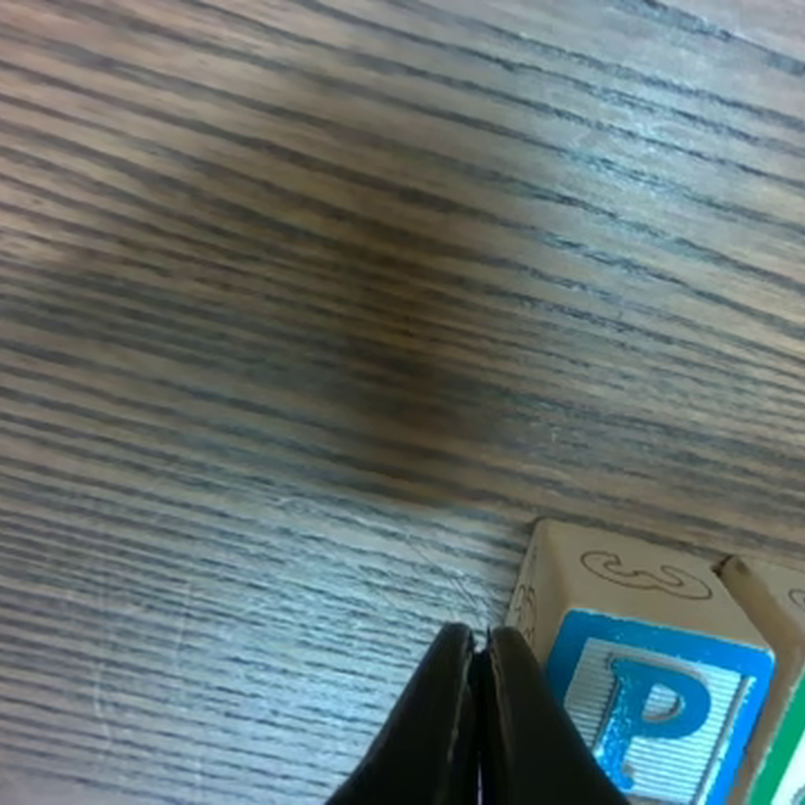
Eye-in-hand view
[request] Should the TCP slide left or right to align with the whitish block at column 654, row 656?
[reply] Right
